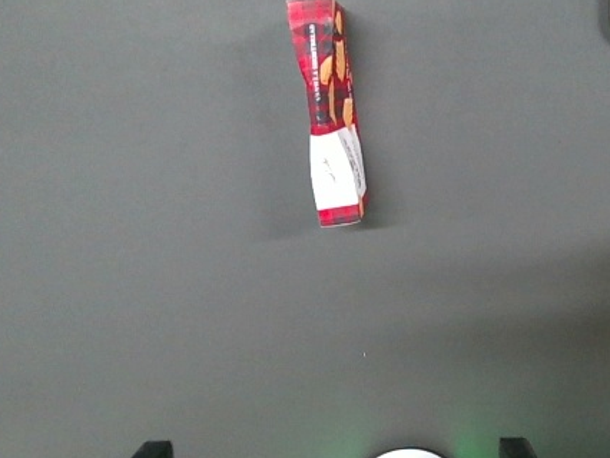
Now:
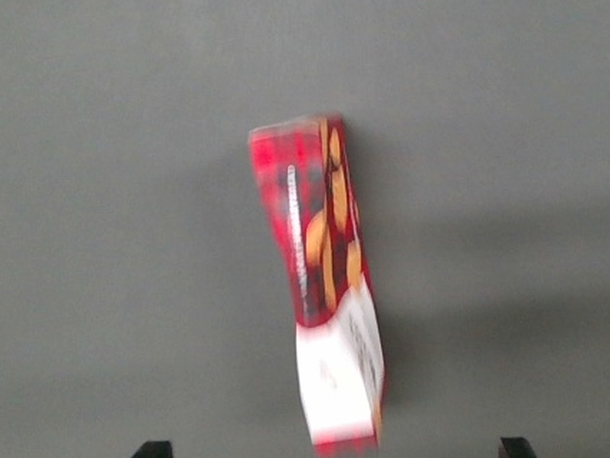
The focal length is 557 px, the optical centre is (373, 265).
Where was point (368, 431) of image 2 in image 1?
[355, 212]
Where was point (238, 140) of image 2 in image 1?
[271, 22]
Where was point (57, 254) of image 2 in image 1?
[137, 103]
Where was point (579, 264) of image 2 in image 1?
[503, 121]
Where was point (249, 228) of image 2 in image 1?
[275, 87]
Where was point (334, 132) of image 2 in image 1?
[338, 13]
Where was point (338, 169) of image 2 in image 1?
[340, 41]
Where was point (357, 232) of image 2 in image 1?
[350, 90]
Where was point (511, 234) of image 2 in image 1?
[457, 97]
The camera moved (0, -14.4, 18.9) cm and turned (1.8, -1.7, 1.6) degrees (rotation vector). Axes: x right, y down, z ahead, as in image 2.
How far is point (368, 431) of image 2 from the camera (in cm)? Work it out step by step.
In image 1: (355, 212)
Lens distortion: small
With the camera's turn undone = (355, 212) rotated by (-1.8, 1.7, -1.6) degrees = (370, 230)
Parallax in y = 230 - 431 = -201 px
Pixels from centre = 230 - 265 = -35 px
Depth = (focal length · move down - pixels from centre · move ahead) / parallax = (557 · (-14.4) - (-35) · 18.9) / (-201) = (-8020.8 - (-661.5)) / (-201) = -7359.3 / (-201) = 36.6 cm
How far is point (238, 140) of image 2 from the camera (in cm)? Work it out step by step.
In image 1: (271, 22)
Lens distortion: small
With the camera's turn undone = (271, 22) rotated by (-1.8, 1.7, -1.6) degrees = (283, 46)
Parallax in y = 46 - 140 = -94 px
Pixels from centre = 46 - 265 = -219 px
Depth = (focal length · move down - pixels from centre · move ahead) / parallax = (557 · (-14.4) - (-219) · 18.9) / (-94) = (-8020.8 - (-4139.1)) / (-94) = -3881.7 / (-94) = 41.3 cm
